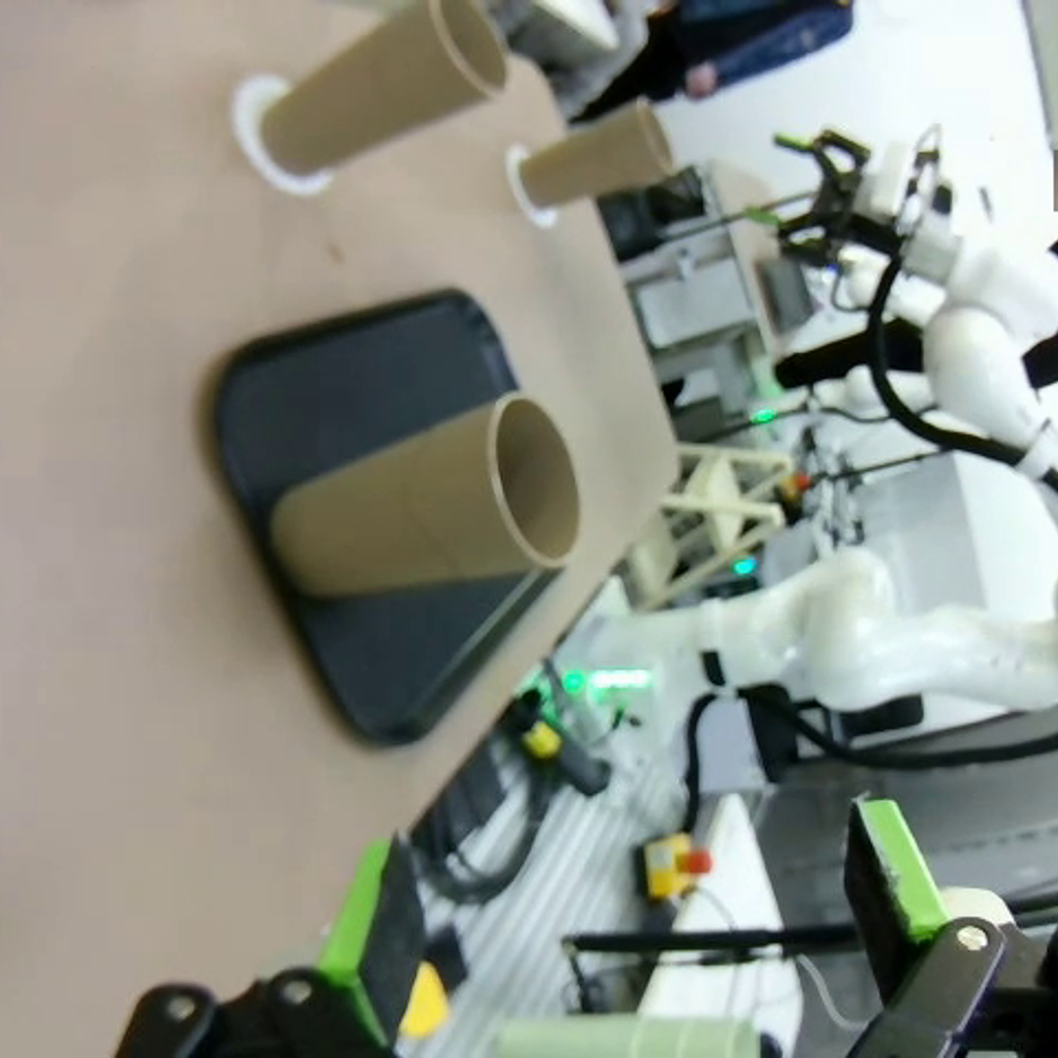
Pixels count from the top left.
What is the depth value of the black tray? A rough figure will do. Close to 19 inches.
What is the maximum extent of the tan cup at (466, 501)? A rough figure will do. around 7 inches
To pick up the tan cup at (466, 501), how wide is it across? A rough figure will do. That'd be about 3 inches.
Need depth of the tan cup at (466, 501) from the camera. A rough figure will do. About 14 inches.
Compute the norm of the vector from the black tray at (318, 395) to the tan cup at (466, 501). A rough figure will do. Just about 7 inches.
